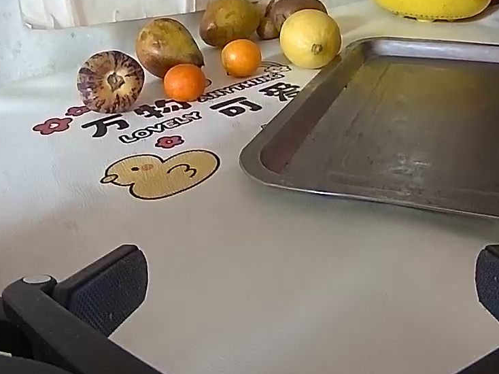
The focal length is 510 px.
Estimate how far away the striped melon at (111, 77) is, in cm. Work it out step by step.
Physical size ≈ 4.7 cm
Endpoints: (111, 50), (111, 113)
Size in pixels = 113 - 50 = 63 px
Distance from the camera = focal length × physical size / size in pixels = 510 × 4.7 / 63 = 38.0 cm
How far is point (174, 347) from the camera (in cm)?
17.2
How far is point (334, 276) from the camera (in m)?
0.210
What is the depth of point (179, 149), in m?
0.319
